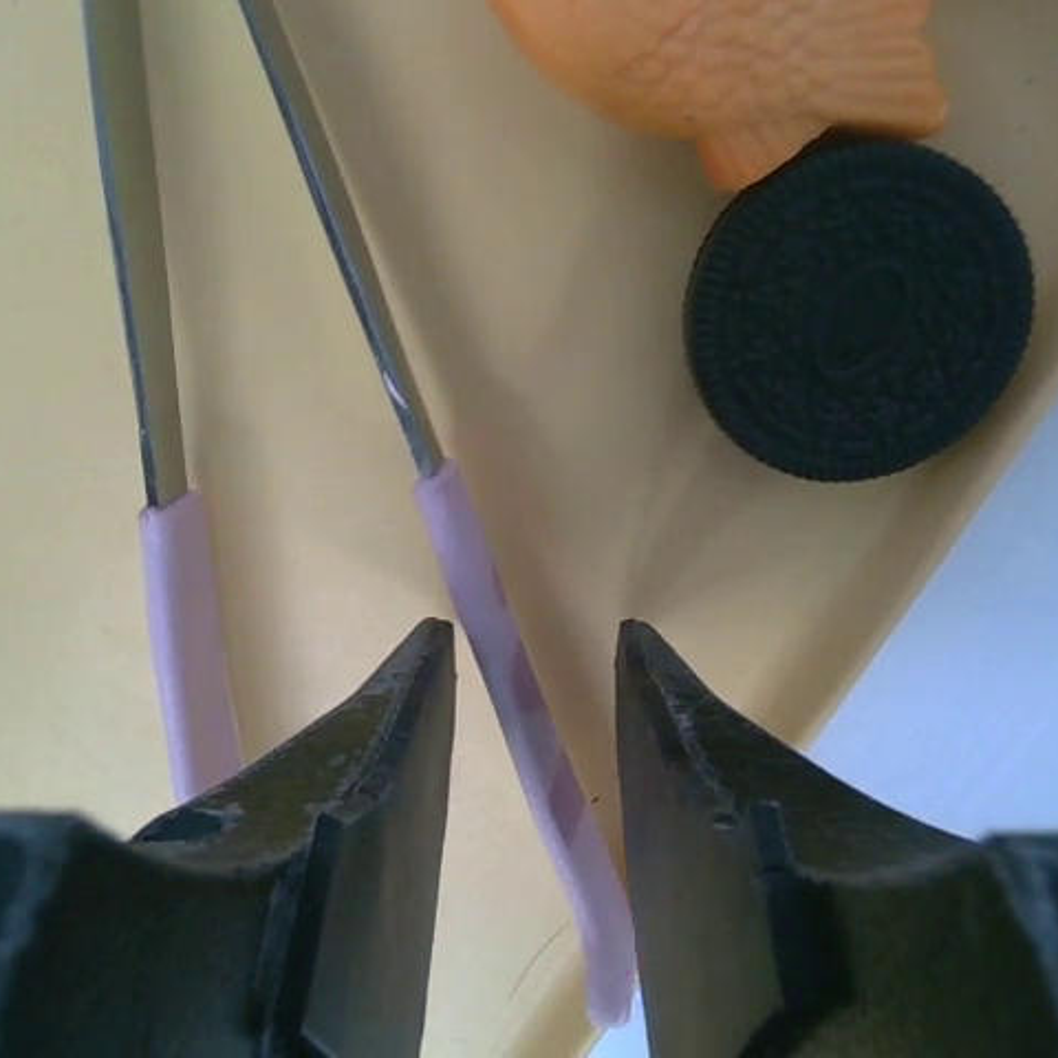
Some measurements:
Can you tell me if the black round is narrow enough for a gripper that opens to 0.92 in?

no

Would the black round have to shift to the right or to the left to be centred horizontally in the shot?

left

